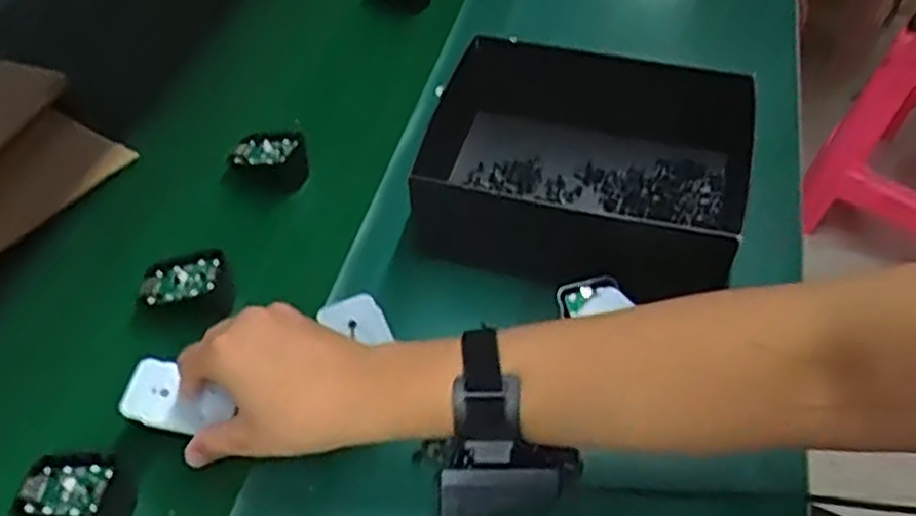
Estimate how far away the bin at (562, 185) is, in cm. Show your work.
Edges: (419, 146), (747, 195)
Real span ≈ 27.4 cm
Span in the image = √((747 − 419)² + (195 − 146)²) = 332 px
Focal length ≈ 770 px
Depth = focal length × real span / span in the image = 770 × 27.4 / 332 = 63.5 cm
